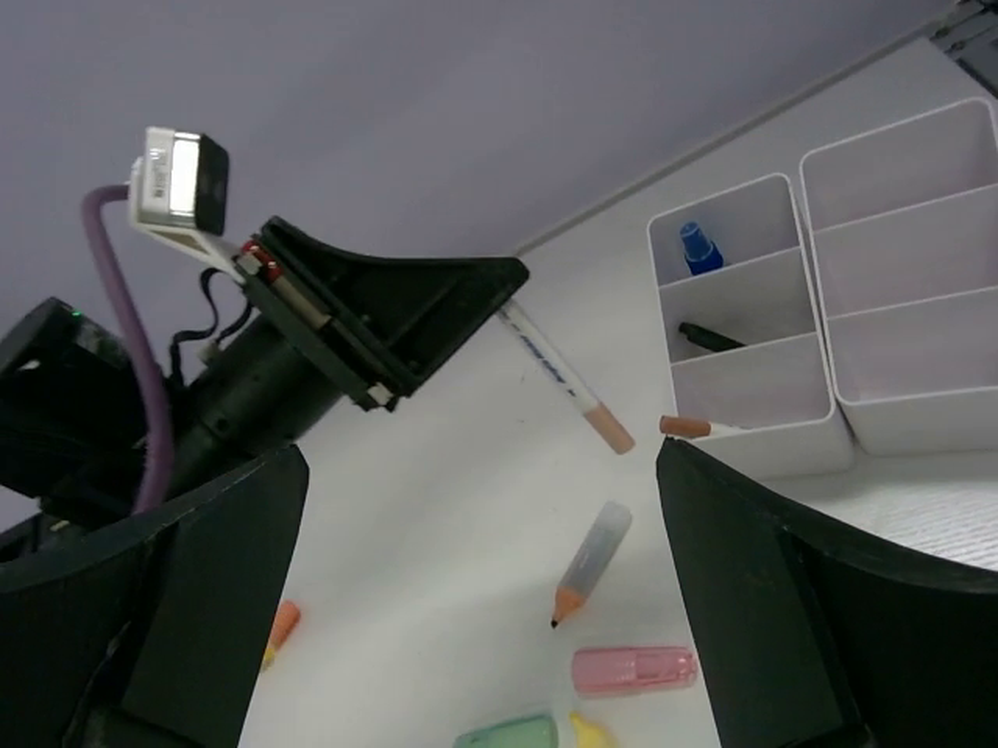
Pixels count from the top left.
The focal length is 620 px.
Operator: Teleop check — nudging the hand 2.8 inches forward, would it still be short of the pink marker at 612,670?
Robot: No
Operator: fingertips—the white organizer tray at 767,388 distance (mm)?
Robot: I estimate 297 millimetres.
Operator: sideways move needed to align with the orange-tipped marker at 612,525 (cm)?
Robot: 8.9 centimetres right or so.
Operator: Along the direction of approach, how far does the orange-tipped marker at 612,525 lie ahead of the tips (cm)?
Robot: Something like 13.4 centimetres.
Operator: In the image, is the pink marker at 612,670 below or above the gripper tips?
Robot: In the image, the pink marker at 612,670 is below the gripper tips.
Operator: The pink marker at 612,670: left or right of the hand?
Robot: Right, that's it.
